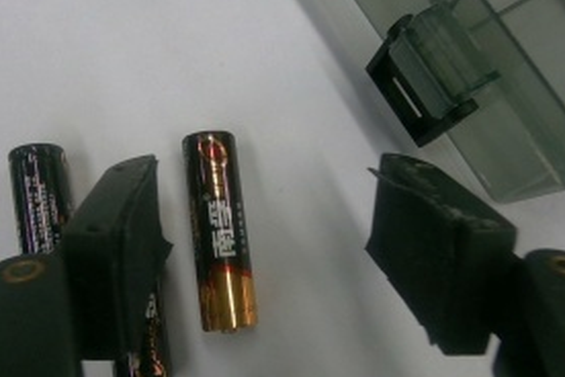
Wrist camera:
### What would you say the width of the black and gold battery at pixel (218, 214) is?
1.3 cm

